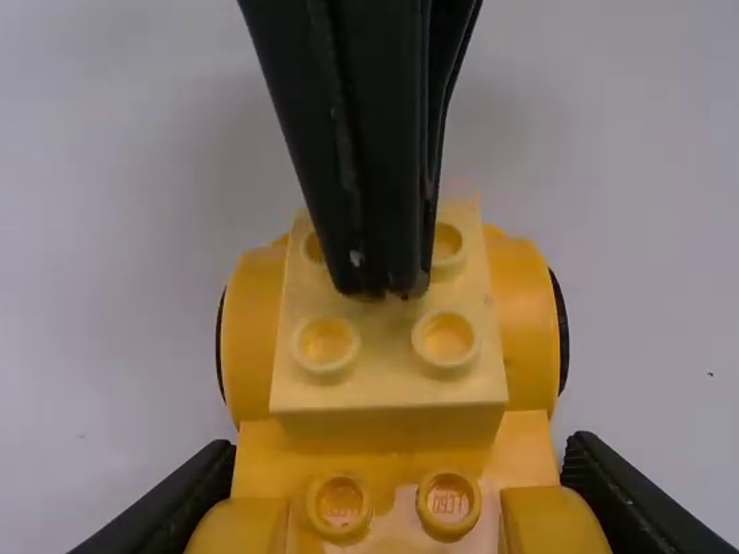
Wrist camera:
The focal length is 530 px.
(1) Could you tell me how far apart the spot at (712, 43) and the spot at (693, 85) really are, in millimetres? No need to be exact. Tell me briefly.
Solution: The Euclidean distance from the spot at (712, 43) to the spot at (693, 85) measures 26 millimetres.
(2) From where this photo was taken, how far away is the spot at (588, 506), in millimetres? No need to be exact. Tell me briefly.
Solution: Looking through the camera, the spot at (588, 506) is about 65 millimetres away.
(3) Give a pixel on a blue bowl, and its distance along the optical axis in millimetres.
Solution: This photo doesn't show any blue bowl.
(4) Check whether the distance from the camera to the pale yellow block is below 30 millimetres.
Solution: no
